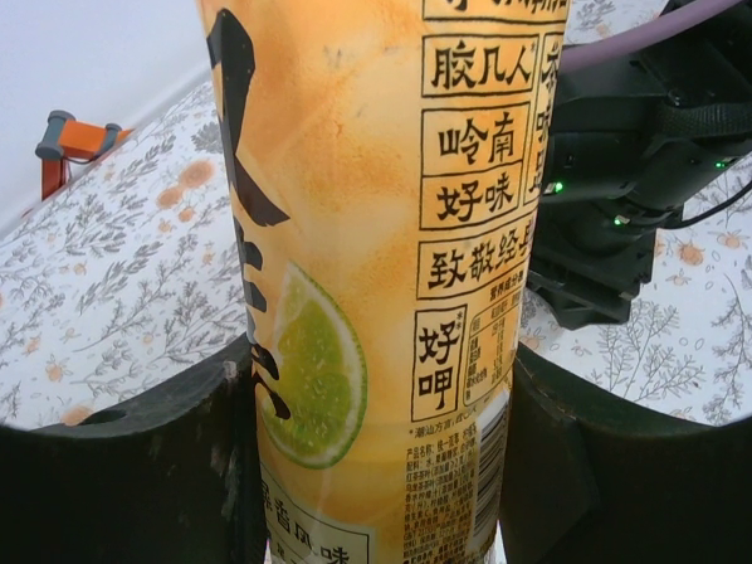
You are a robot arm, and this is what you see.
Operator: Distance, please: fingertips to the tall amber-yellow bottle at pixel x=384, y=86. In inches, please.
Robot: 3.9 in
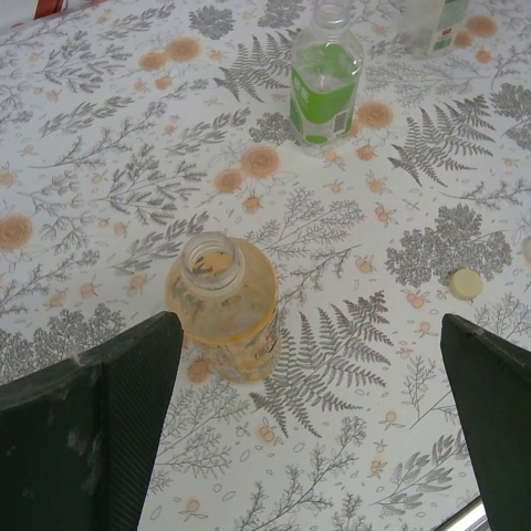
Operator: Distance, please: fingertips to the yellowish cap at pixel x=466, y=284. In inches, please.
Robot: 12.0 in
